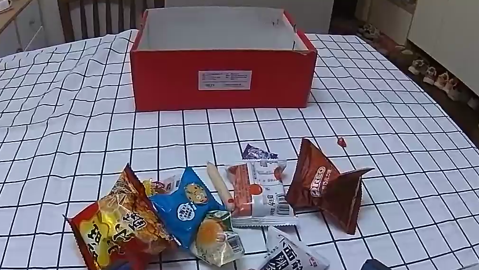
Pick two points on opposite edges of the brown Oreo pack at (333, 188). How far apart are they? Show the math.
Actual size ≈ 8.3 cm
Edge pixels: (295, 172), (361, 201)
Size in the image = √((361 − 295)² + (201 − 172)²) = 72 px
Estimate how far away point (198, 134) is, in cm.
50.3
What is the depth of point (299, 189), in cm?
39.7
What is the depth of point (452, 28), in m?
2.014
